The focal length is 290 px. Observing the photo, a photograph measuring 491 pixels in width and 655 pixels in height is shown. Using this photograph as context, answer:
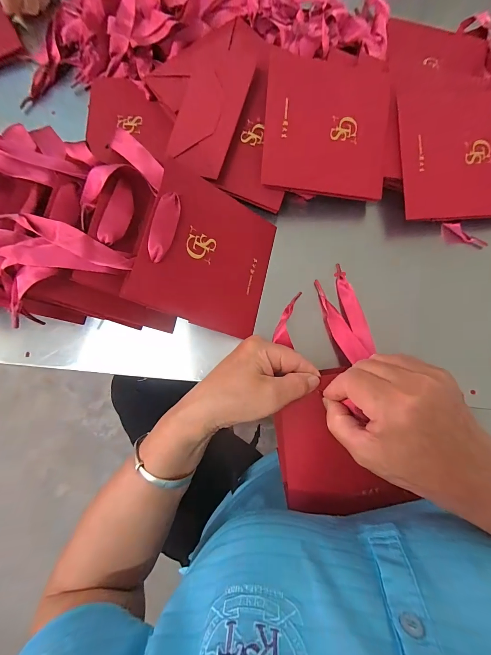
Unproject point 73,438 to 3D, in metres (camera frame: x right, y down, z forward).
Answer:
(-0.654, 0.421, 1.096)

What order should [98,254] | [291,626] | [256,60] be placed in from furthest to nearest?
[256,60] > [98,254] > [291,626]

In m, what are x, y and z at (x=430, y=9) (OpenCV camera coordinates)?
(0.631, -1.082, 0.980)

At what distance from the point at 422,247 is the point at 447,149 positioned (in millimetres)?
108

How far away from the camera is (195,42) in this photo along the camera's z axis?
357mm

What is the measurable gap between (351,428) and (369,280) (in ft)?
0.800

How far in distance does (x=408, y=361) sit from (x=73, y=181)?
0.310 metres

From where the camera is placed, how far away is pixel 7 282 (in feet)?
0.764

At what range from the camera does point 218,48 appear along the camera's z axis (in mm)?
344

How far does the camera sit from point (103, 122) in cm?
35.6

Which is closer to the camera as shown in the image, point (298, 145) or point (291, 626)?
point (291, 626)

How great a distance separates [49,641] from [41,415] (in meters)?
1.087

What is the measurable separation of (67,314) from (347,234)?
347 mm

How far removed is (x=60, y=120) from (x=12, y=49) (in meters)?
0.150

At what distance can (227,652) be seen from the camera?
14.7 centimetres

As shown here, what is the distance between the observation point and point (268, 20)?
0.343 meters

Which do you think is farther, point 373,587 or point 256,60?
point 256,60

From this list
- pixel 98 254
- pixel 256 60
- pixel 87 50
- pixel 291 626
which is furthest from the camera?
pixel 87 50

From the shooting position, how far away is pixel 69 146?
0.259 metres

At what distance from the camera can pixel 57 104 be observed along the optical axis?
1.274 feet

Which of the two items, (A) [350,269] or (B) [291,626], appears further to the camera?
(A) [350,269]

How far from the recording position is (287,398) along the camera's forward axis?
23.0 centimetres

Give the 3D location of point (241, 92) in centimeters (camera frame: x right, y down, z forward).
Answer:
(-0.4, -25.1, 30.7)
